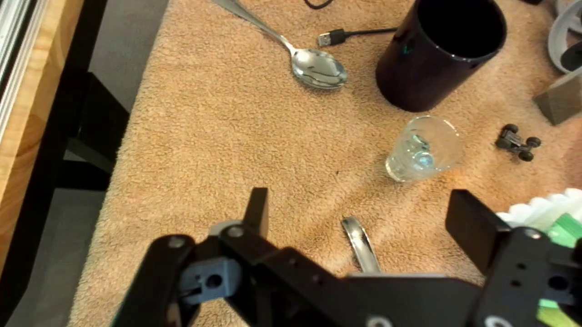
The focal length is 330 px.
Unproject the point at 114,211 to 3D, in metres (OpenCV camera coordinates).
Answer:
(-0.156, 0.041, 0.292)

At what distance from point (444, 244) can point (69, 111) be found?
1.486 feet

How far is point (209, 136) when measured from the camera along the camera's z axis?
1.052 ft

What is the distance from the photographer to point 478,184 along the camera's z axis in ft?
1.112

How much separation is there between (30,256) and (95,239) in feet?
0.467

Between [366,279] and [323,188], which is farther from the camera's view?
[323,188]

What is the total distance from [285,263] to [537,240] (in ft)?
0.282

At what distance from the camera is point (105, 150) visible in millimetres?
590

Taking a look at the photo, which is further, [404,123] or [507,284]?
[404,123]

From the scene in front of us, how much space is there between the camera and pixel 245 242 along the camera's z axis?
10.9 centimetres

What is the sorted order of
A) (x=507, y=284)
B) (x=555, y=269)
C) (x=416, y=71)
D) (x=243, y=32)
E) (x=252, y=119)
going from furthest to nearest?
(x=243, y=32)
(x=252, y=119)
(x=416, y=71)
(x=555, y=269)
(x=507, y=284)

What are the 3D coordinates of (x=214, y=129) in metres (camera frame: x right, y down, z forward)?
(-0.076, -0.034, 0.323)

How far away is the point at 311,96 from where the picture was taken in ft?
1.132

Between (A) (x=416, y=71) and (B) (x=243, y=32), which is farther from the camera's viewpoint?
(B) (x=243, y=32)

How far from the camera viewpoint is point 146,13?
1290mm

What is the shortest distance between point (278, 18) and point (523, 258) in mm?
338

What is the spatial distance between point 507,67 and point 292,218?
1.000ft

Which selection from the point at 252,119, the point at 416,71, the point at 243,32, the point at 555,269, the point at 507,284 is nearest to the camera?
the point at 507,284

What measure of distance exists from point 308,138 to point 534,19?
0.324 m

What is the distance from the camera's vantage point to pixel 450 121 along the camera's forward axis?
1.149 feet

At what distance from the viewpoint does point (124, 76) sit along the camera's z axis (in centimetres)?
120.8

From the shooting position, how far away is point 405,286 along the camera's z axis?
0.302ft

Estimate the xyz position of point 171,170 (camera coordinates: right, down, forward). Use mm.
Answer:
(-113, 6, 307)
